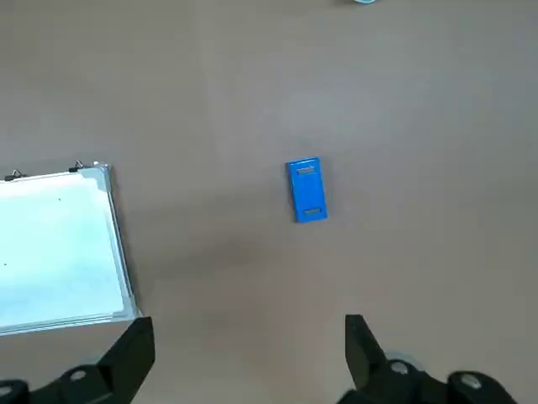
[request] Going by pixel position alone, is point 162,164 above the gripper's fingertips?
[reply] yes
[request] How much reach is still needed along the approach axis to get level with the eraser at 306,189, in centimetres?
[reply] 41.5
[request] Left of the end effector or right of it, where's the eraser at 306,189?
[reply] right
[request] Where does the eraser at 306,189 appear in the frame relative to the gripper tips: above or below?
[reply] above
